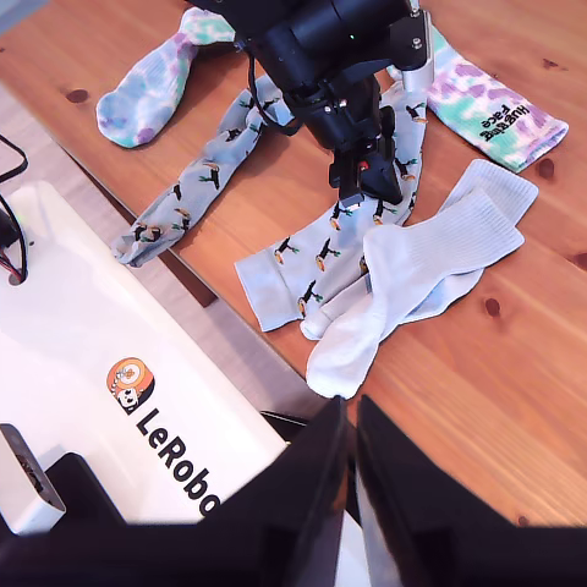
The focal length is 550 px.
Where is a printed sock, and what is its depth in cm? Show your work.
Location: (133, 110)
Opposite edges: (144, 58), (181, 94)
Size in the image = sqrt((181 - 144)^2 + (94 - 58)^2) = 52 px
Actual size ≈ 5.8 cm
Distance from the camera = focal length * actual size / size in the image = 550 * 5.8 / 52 = 61.3 cm
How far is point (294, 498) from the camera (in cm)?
8.5
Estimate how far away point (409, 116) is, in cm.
55.4
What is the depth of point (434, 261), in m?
0.463
